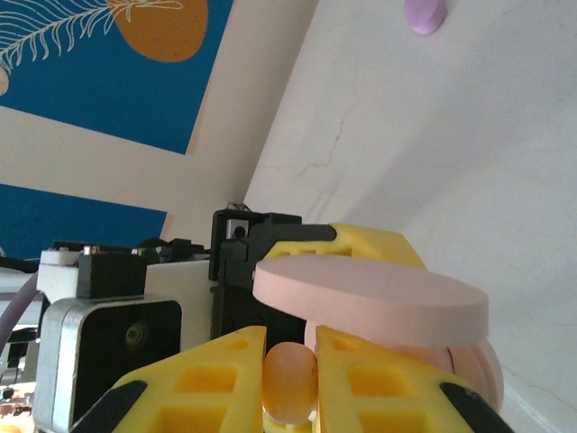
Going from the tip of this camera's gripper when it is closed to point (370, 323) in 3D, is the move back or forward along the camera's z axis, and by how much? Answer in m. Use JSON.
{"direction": "back", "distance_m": 0.018}

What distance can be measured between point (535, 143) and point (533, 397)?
0.217 metres

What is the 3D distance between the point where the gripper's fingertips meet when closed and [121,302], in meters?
0.062

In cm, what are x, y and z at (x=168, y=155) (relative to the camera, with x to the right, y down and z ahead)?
(-22.6, -11.6, 67.4)

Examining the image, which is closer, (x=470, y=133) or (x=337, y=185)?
(x=470, y=133)

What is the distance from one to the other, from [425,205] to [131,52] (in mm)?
516

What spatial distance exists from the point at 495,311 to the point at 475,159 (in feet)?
0.493

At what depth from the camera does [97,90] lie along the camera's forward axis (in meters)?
0.574

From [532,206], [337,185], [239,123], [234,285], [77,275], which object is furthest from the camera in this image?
[239,123]

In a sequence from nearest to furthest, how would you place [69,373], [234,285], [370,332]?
1. [370,332]
2. [69,373]
3. [234,285]

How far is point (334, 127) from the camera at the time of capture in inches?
21.28

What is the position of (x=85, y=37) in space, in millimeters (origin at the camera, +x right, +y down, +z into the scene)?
(-309, -275, 538)

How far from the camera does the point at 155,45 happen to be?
1.928 ft

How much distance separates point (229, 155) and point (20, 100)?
35.4 cm

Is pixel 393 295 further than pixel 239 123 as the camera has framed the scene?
No

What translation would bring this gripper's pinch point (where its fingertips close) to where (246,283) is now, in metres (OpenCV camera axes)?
(-0.018, -0.005, 0.055)

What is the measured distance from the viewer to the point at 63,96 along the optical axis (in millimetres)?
556

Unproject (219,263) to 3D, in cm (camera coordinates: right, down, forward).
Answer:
(-3.1, 2.2, 16.4)

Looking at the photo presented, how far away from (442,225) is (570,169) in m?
0.120

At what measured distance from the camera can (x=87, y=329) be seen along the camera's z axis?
0.352 feet

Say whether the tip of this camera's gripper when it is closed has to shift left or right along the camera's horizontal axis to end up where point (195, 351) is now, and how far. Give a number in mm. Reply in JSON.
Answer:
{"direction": "left", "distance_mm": 21}

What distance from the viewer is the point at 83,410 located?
4.13 inches

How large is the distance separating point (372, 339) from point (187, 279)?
4.12 inches

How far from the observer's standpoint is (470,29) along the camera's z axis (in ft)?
1.265

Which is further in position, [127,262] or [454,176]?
[454,176]

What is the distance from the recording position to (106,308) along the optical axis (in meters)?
0.113

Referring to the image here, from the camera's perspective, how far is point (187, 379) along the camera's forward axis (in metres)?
0.069
